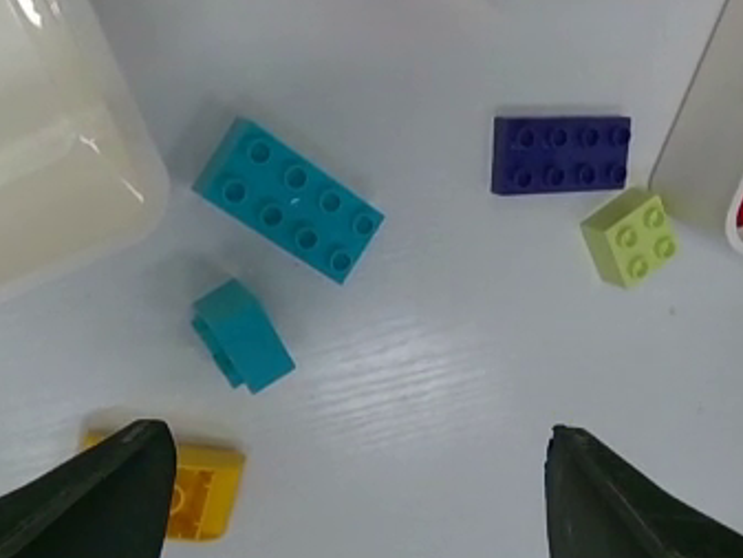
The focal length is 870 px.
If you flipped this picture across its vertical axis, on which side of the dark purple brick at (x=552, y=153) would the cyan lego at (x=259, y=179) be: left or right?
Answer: Right
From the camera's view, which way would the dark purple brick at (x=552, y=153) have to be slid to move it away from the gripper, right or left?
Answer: Right
